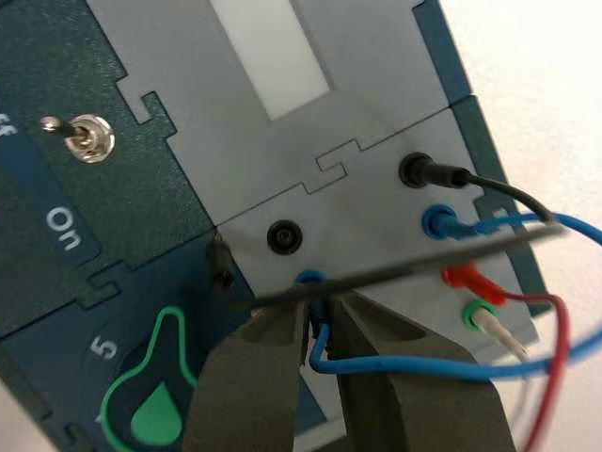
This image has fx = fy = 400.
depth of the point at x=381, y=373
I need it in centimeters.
Maybe 7.8 cm.
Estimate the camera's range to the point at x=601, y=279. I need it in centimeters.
I'd say 26.8 cm.
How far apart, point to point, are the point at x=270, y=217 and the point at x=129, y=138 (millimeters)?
About 58 mm, straight-line.
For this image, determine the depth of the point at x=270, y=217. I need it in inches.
Estimated at 6.0 in.
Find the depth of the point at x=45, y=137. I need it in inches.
Approximately 5.5 in.
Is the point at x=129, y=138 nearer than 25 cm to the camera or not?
Yes
